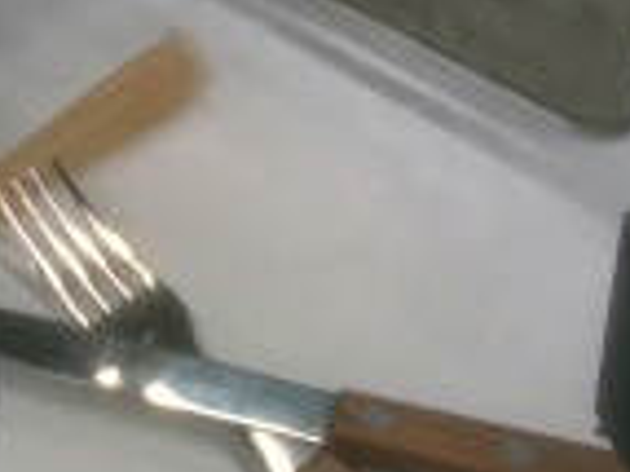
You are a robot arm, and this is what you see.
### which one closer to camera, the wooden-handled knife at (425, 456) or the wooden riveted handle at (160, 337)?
The wooden-handled knife.

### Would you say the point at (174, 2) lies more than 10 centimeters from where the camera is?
Yes.

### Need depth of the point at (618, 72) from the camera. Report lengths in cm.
Approx. 25.4 centimeters.

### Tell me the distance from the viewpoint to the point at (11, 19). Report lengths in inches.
Approx. 12.7 inches.

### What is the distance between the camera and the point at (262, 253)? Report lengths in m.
Approx. 0.244 meters.

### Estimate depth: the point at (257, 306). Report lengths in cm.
Approx. 23.3 centimeters.

